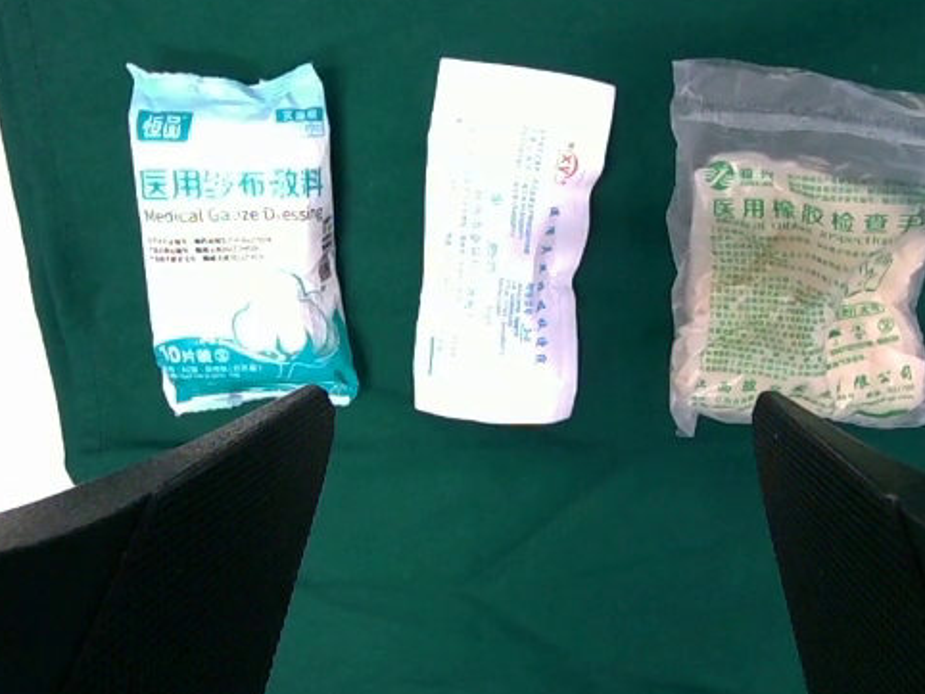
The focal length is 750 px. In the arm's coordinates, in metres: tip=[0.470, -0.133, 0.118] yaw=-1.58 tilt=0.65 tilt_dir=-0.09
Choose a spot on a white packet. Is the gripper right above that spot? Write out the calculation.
White packet: at (519, 135)
Spot straight below the gripper: (535, 304)
Error right in the image ≈ -0.004 m
Error up in the image ≈ 0.052 m
Image right, in the arm's axes = (cos(yaw), sin(yaw)) = (cos(-1.58), sin(-1.58)) = (-0.009, -1.000)
Image up, in the arm's axes = (-sin(yaw), cos(yaw)) = (1.000, -0.009)
Move = error right × image right + error up × image up = -0.004 × (-0.009, -1.000) + 0.052 × (1.000, -0.009) = (0.052, 0.004) m
New position = tip + move = (0.470, -0.133) + (0.052, 0.004) = (0.522, -0.129) m
Length of the move = √(0.052² + 0.004²) = 0.052 m
Lined up (within 0.02 m)? 0.052 ≥ 0.02, so no
